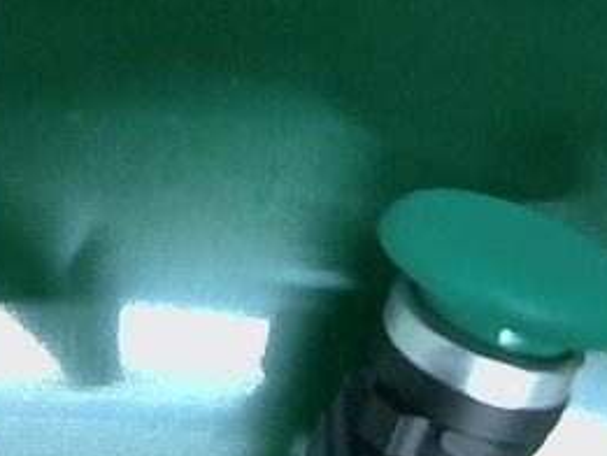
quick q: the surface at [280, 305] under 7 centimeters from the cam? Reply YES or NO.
NO

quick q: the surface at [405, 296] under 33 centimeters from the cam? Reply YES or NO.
YES

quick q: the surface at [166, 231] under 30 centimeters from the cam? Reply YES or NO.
YES

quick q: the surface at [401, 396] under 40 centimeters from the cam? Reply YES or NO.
YES

